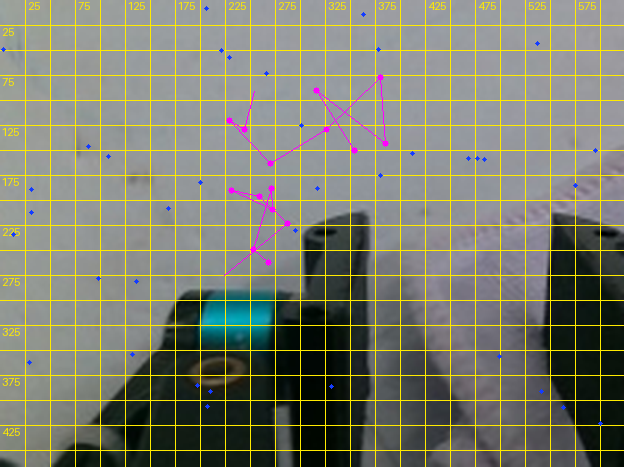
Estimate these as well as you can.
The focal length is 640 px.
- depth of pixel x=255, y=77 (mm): 144
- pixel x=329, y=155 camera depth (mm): 134
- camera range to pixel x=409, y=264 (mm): 103
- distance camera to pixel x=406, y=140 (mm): 136
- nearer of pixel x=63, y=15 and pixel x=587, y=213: pixel x=587, y=213
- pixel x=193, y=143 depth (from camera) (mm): 136
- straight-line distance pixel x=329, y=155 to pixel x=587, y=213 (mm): 54
